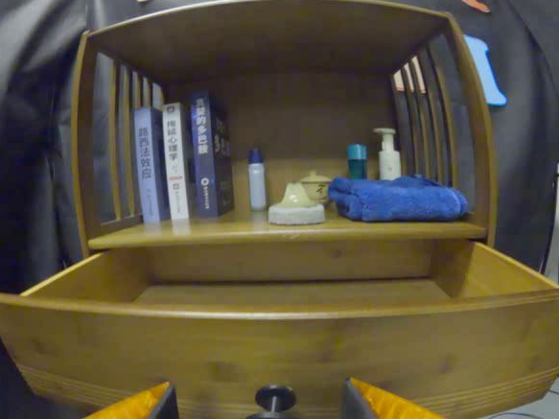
Prompt: How far does the camera sit from the folded blue towel at <397, 197>? (in inches)
Response: Estimated at 15.6 inches.

Prompt: Estimate the true distance between the folded blue towel at <397, 197> and pixel <22, 298>. (in inches)
Response: It's about 17.0 inches.

Prompt: Estimate the depth separation of pixel <24, 147> relative to pixel <124, 192>. (in inches)
Response: Close to 3.4 inches.

Prompt: Camera distance of pixel <58, 264>? (in inches)
Response: Estimated at 26.0 inches.

Prompt: Estimate the extra distance from the camera to pixel <145, 141> compared with pixel <22, 298>. (in inches)
Response: 13.4 inches more distance.

Prompt: Please tell me the depth of pixel <394, 137> as seen from the camera. (in inches)
Response: The camera is 26.0 inches from pixel <394, 137>.

